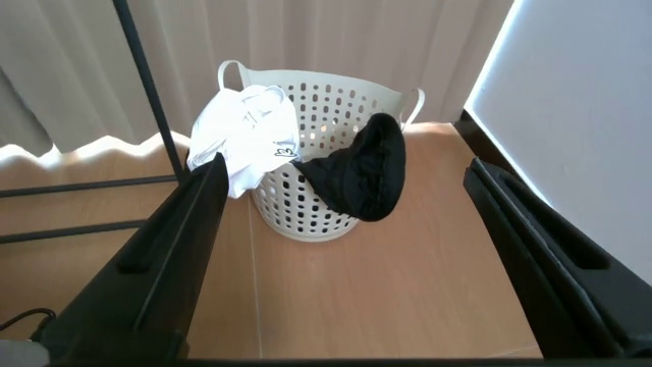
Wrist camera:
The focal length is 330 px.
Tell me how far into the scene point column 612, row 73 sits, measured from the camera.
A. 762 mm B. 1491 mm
A
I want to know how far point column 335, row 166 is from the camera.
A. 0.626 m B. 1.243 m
A
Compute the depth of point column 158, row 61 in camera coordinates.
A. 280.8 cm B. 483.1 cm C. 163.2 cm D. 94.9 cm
D
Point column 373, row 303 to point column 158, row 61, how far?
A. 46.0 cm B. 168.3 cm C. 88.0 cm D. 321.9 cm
C
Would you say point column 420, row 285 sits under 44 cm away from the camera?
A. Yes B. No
B
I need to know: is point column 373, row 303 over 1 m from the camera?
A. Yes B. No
B
